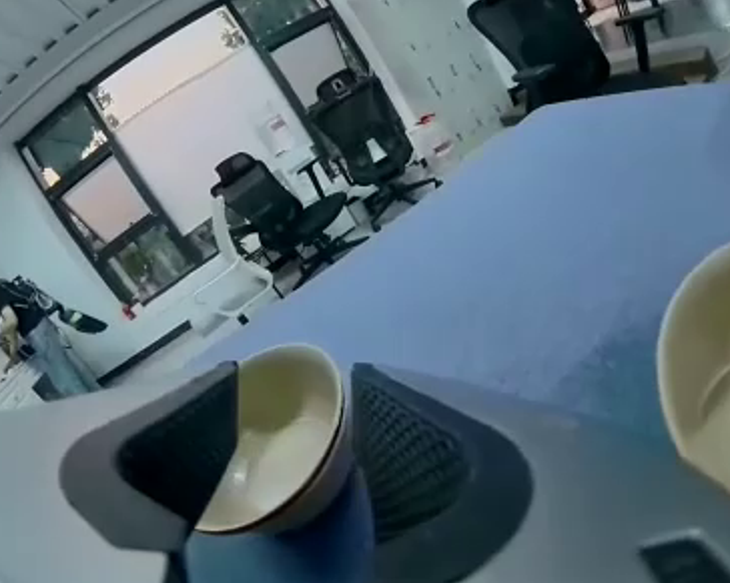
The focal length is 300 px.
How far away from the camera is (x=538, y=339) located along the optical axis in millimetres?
185

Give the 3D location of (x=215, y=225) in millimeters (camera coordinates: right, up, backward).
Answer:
(-871, 370, -1599)

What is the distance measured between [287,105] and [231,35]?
95.4cm

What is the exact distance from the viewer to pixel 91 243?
2332mm

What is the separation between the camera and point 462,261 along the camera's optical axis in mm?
280

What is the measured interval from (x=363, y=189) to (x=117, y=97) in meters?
2.641

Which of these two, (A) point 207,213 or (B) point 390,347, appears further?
(A) point 207,213

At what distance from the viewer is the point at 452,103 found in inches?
96.39

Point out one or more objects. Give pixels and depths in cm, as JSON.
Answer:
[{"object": "larger bowl", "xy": [277, 435], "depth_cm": 20.6}]

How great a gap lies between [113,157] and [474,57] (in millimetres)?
3723

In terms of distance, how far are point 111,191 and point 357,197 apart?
2492 mm

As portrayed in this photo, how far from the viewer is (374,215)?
2506 mm

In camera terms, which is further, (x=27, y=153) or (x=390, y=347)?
(x=27, y=153)

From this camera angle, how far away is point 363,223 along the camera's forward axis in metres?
2.640

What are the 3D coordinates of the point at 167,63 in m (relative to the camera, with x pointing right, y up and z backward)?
(-1.852, 2.174, -1.967)

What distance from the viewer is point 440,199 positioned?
39.9 cm

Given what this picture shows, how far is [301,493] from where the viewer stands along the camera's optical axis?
0.124 meters
